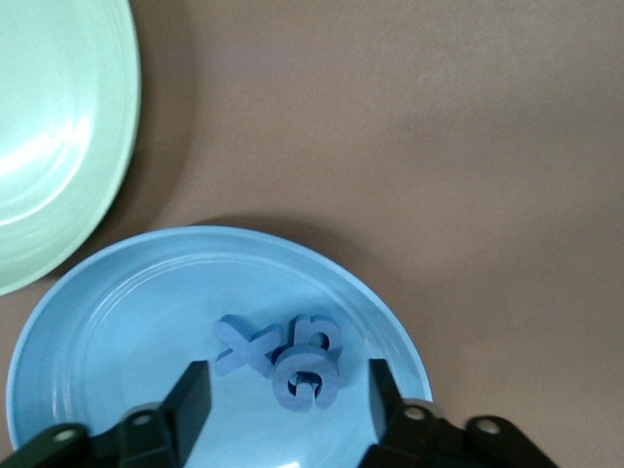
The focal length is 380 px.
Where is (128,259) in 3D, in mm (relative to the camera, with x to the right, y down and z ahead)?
(-85, 11, 171)

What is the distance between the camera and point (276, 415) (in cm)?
20.0

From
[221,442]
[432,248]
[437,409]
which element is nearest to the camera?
[437,409]

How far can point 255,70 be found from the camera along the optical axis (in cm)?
16.6

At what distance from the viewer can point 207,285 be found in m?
0.182

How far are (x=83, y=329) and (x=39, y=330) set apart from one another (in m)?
0.019

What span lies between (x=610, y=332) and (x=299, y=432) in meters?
0.168

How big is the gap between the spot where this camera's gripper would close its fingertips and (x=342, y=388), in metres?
0.041

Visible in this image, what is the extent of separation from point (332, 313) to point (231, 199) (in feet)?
0.239

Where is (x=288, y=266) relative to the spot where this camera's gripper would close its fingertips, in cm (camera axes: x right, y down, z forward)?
(-0.1, -4.5, 1.3)

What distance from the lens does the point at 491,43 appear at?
162mm

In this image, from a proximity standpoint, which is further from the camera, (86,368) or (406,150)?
(86,368)

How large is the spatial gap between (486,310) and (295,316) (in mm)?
95

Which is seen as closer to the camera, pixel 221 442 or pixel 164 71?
pixel 164 71

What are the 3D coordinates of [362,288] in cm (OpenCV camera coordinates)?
(2.0, 2.2, 16.0)

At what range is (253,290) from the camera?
18.2 centimetres

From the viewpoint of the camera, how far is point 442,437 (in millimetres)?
106

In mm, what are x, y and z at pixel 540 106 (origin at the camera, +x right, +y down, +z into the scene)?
(102, -58, 168)

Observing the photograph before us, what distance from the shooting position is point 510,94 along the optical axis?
0.547 ft

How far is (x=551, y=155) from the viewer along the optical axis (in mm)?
172

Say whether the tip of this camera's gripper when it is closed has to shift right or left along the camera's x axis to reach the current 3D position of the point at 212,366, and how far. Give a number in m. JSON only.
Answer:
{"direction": "left", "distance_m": 0.042}

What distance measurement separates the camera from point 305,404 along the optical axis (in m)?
0.181

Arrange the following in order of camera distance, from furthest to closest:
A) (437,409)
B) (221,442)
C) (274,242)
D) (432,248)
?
1. (221,442)
2. (432,248)
3. (274,242)
4. (437,409)

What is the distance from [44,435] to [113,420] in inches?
4.56

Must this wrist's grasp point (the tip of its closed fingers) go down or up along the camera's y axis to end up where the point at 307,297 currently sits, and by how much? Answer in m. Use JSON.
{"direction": "up", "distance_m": 0.030}

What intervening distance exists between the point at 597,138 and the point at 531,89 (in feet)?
0.127

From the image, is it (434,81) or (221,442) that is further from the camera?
(221,442)
